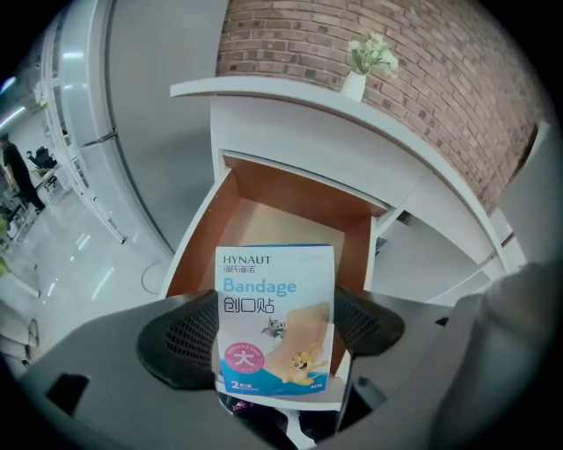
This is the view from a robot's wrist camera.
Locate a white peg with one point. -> I don't see the white peg anywhere in the frame.
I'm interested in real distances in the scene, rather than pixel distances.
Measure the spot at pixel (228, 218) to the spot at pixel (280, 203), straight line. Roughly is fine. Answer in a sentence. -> As the crow flies, the spot at pixel (228, 218) to the spot at pixel (280, 203) is 12 cm.
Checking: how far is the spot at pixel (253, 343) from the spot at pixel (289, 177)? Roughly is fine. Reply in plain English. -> Straight-line distance, the spot at pixel (253, 343) to the spot at pixel (289, 177): 21 cm.
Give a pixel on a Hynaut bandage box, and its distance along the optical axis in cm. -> (274, 290), 8 cm
